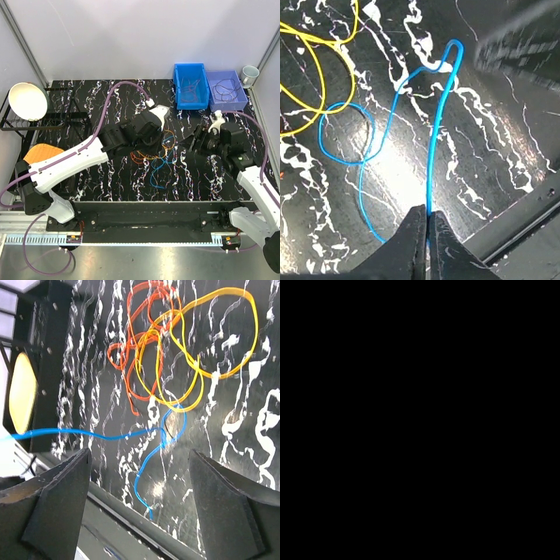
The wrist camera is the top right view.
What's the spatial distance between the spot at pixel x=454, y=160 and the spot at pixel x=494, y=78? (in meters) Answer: 0.101m
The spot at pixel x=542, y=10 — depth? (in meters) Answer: 0.160m
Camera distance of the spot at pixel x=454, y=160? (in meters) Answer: 0.394m
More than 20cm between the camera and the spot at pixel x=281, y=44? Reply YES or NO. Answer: YES
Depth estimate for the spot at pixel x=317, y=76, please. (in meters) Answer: 0.363m
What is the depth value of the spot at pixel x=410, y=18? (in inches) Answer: 15.1in
